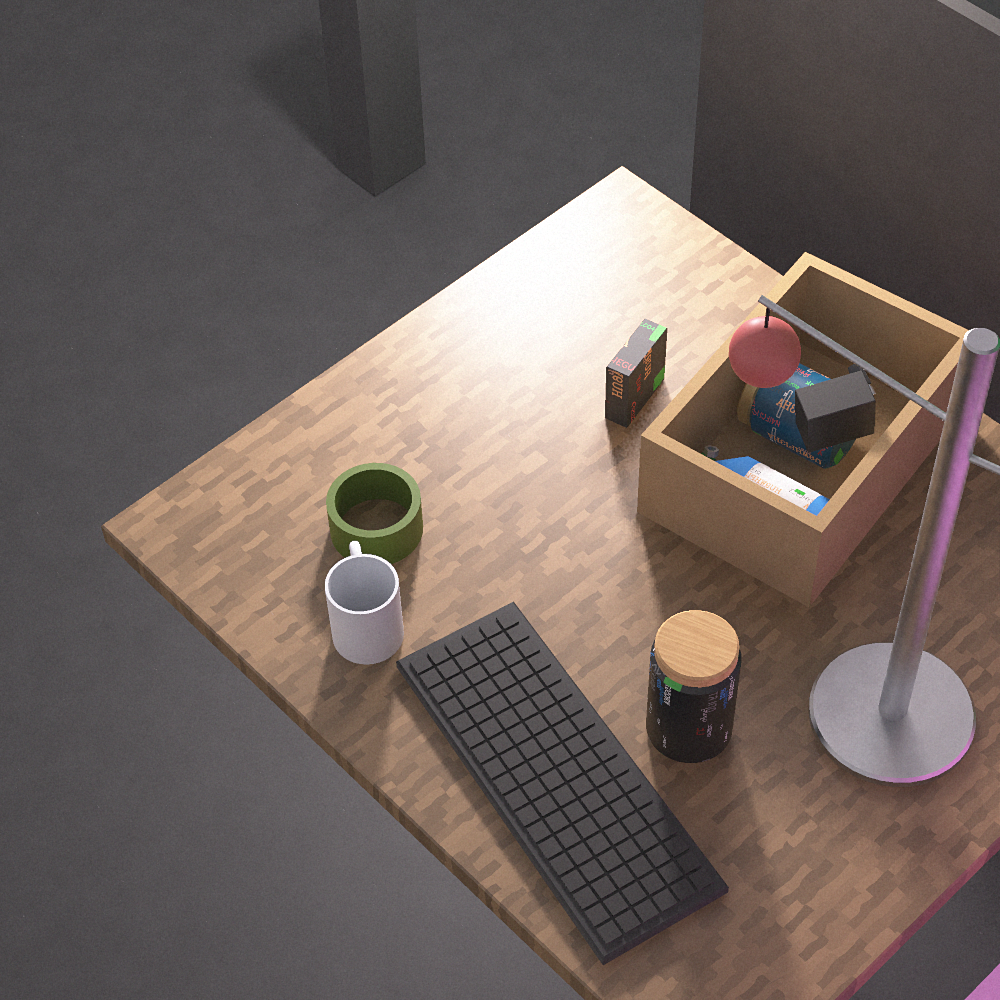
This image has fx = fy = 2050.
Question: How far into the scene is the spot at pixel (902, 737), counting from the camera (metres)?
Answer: Roughly 1.87 meters.

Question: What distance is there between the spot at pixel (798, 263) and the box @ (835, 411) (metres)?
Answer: Approximately 0.21 meters.

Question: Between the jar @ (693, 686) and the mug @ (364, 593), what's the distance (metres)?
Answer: Looks like 0.36 meters.

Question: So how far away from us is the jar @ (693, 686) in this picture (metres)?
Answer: Looks like 1.77 meters.

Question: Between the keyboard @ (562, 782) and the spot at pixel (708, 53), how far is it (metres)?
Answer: That's roughly 0.94 meters.

